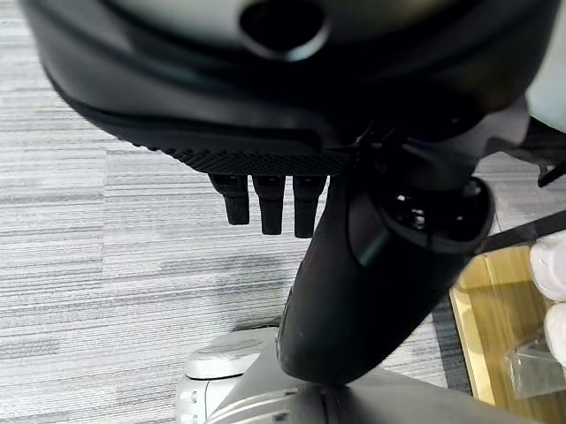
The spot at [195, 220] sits 20.8 in from the camera.
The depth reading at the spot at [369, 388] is 3.4 in.
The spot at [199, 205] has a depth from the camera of 21.0 in.
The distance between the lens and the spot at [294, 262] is 21.4 in.
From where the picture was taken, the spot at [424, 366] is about 21.1 in away.
